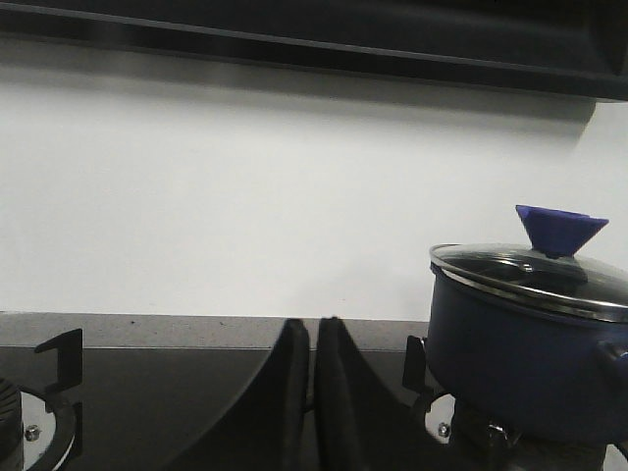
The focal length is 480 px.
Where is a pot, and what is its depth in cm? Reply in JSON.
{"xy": [529, 353], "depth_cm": 29.6}
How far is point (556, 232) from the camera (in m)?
0.334
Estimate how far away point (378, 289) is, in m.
0.629
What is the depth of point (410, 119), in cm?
58.8
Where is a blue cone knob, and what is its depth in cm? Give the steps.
Pixel: (560, 227)
Opposite edges: (555, 258), (562, 211)
Size in pixels = √((562 − 555)² + (258 − 211)²) = 48 px
Real size ≈ 3.4 cm
Depth = focal length × real size ÷ size in pixels = 480 × 3.4 ÷ 48 = 34.0 cm
